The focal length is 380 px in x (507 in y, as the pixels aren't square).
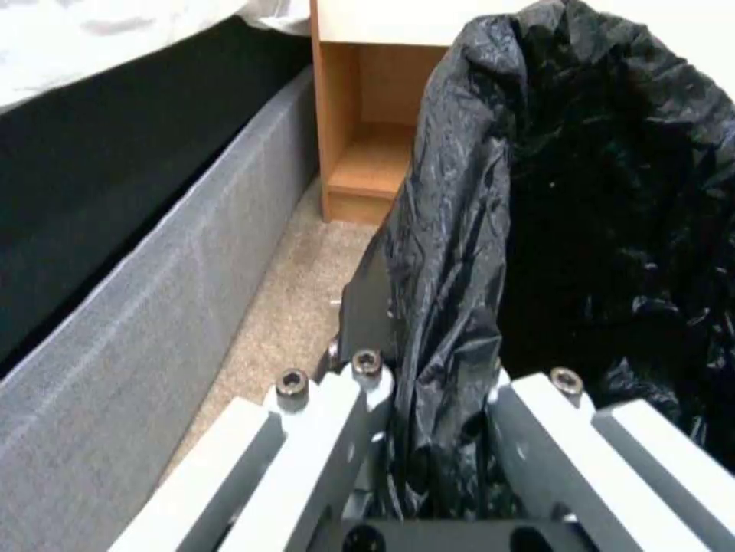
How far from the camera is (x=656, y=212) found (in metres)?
0.17

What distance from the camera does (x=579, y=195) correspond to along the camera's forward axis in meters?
0.17

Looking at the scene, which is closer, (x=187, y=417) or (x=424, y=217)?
(x=424, y=217)

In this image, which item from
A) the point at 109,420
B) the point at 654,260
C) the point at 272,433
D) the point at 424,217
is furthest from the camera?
the point at 109,420

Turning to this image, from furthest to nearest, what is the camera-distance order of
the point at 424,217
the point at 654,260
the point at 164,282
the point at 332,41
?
1. the point at 332,41
2. the point at 164,282
3. the point at 654,260
4. the point at 424,217

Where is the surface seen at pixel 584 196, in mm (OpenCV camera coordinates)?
(102, -27, 172)

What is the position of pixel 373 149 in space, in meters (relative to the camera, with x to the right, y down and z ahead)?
(0.017, -0.225, 0.899)

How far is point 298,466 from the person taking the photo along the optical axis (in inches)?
2.71

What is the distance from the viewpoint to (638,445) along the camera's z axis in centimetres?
7.2

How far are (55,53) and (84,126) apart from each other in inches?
3.86

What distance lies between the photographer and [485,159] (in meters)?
0.12

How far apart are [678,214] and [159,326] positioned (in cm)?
45.2

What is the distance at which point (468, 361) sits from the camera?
9.6 centimetres

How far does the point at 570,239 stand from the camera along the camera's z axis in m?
0.18

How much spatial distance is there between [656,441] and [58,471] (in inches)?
16.41

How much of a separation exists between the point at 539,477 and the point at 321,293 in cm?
60.8

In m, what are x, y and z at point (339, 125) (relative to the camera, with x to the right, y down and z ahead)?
(-0.058, -0.243, 0.816)

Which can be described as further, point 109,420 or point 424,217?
point 109,420

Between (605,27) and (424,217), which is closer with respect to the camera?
(424,217)

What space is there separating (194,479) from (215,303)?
1.618 feet

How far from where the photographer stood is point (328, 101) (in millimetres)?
729

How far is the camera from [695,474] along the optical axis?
0.212ft

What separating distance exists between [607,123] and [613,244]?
0.156 ft
